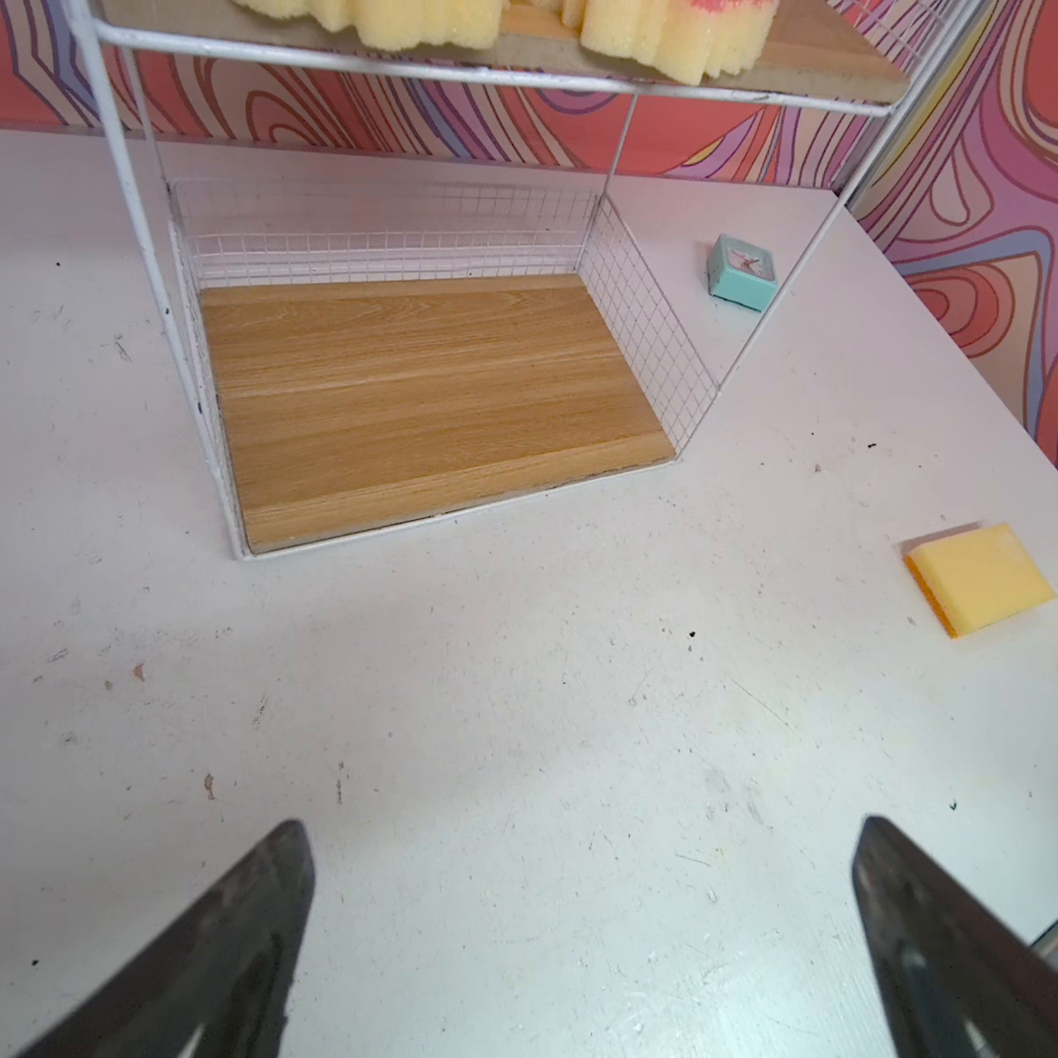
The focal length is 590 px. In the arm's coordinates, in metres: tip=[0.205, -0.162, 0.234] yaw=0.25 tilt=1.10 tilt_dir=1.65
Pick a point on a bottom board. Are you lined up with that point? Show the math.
Bottom board: pixel (414, 398)
Spot straight below the gripper: (421, 924)
Gap right in the picture ≈ -0.048 m
Gap up in the picture ≈ 0.278 m
Picture right, in the arm's axes = (cos(yaw), sin(yaw)) = (cos(0.25), sin(0.25)) = (0.969, 0.247)
Picture up, in the arm's axes = (-sin(yaw), cos(yaw)) = (-0.247, 0.969)
Move = gap right · picture right + gap up · picture up = -0.048 · (0.969, 0.247) + 0.278 · (-0.247, 0.969) = (-0.115, 0.258) m
Goal = tip + move = (0.205, -0.162) + (-0.115, 0.258) = (0.090, 0.096) m
Length of the move = √((-0.115)² + 0.258²) = 0.282 m
Lined up (within 0.02 m)? 0.282 ≥ 0.02, so no
